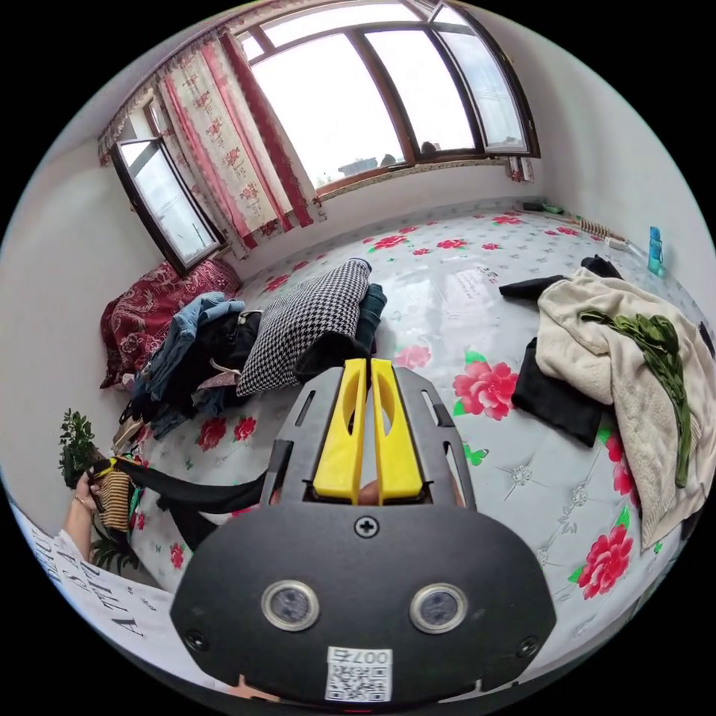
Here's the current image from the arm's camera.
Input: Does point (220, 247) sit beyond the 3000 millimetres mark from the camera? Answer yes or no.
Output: No
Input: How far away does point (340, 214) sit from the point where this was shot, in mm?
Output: 1181 millimetres
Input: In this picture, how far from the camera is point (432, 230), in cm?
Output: 97.4 centimetres
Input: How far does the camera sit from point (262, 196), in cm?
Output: 104.7 centimetres
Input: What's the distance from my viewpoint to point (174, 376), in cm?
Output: 44.2 centimetres
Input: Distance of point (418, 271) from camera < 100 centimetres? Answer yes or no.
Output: Yes
